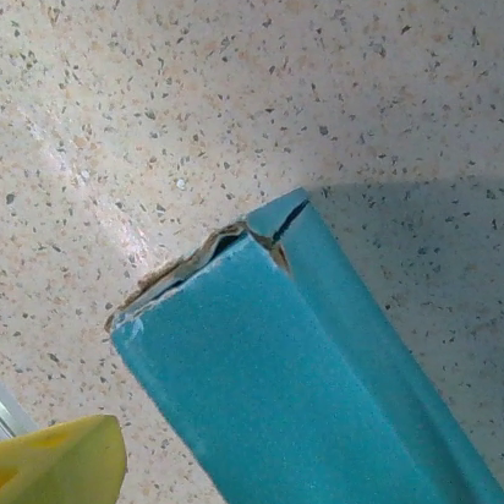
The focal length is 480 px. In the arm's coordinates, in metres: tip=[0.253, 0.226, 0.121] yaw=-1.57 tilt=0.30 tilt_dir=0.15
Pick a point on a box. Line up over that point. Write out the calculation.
Box: pixel (311, 414)
Spot straight below the gripper: (319, 438)
Gap right in the image ~ 0.000 m
Gap up in the image ~ 0.015 m
Image right, in the arm's axes = (cos(yaw), sin(yaw)) = (cos(-1.57), sin(-1.57)) = (0.001, -1.000)
Image up, in the arm's axes = (-sin(yaw), cos(yaw)) = (1.000, 0.001)
Move = gap right * image right + gap up * image up = 0.000 * (0.001, -1.000) + 0.015 * (1.000, 0.001) = (0.015, 0.000) m
New position = tip + move = (0.253, 0.226) + (0.015, 0.000) = (0.268, 0.226) m
Distance to move = sqrt(0.015**2 + 0.000**2) = 0.015 m
Lined up already (within 0.02 m)? 0.015 < 0.02, so yes
